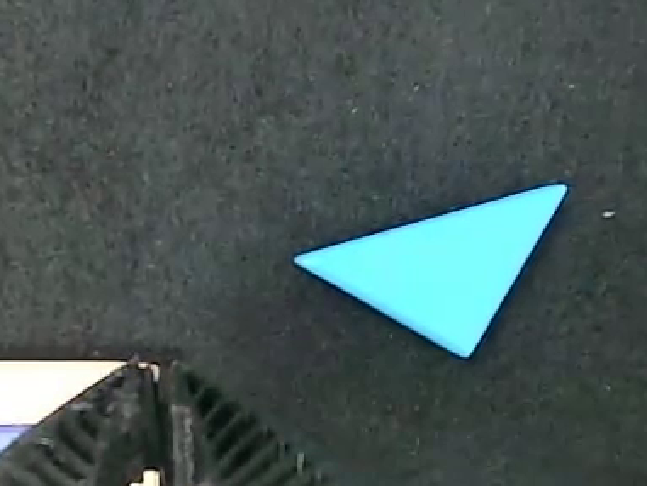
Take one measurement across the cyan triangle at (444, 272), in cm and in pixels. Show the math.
Physical size ≈ 2.6 cm
Edge pixels: (429, 218), (468, 357)
Size in the image = sqrt((468 - 429)^2 + (357 - 218)^2) = 144 px
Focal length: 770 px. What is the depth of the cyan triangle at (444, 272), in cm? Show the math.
Distance = focal length * physical size / size in the image = 770 * 2.6 / 144 = 13.9 cm
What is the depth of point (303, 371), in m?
0.144
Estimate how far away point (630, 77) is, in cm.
13.6
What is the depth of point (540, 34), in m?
0.136
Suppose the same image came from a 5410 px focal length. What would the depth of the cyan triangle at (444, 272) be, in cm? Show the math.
Distance = focal length * physical size / size in the image = 5410 * 2.6 / 144 = 97.7 cm
